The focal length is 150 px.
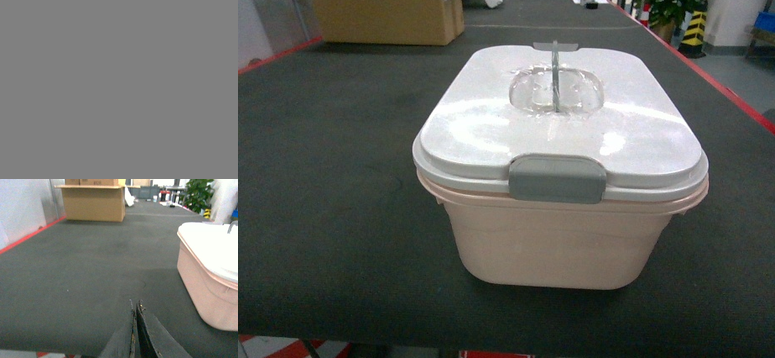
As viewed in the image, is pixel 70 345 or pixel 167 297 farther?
pixel 167 297

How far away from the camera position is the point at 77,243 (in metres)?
0.787

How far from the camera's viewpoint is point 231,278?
0.783ft

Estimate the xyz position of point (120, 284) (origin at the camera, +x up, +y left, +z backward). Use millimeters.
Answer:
(-38, 6, -480)

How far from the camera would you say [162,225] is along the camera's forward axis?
1.131 m

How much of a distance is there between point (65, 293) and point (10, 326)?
148mm

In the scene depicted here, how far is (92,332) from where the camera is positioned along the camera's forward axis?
33.5 cm

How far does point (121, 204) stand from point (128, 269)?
0.758 meters

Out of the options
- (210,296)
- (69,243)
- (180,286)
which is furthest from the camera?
(69,243)

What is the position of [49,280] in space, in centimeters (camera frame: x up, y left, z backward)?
(-2.7, 24.2, -49.7)

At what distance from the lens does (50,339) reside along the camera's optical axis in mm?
322

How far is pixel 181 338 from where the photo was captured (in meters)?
0.323

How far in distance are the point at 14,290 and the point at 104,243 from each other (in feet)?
1.488

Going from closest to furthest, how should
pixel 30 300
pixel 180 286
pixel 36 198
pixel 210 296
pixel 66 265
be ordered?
pixel 210 296
pixel 30 300
pixel 180 286
pixel 66 265
pixel 36 198

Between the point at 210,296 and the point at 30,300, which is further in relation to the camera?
the point at 30,300

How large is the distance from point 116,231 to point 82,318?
0.711 meters

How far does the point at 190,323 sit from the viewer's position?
1.157ft

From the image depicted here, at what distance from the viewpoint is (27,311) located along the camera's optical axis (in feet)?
1.248

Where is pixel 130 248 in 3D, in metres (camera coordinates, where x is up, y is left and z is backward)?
(0.115, -0.038, -0.734)

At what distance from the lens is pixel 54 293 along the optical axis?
1.440 feet

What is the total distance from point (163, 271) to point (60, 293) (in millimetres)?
356

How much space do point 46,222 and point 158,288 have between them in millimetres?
1026
